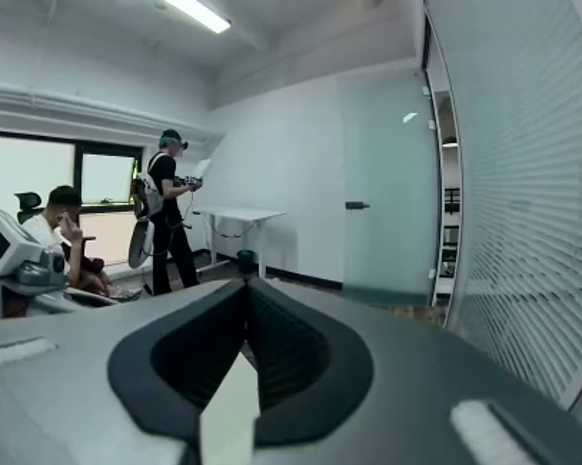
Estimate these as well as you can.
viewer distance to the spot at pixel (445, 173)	172.9 centimetres
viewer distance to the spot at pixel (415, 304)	197.1 centimetres
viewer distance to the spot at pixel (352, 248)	210.6 centimetres
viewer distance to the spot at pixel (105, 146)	185.0 centimetres
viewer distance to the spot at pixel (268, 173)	247.8 centimetres
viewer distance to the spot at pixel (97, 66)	128.0 centimetres
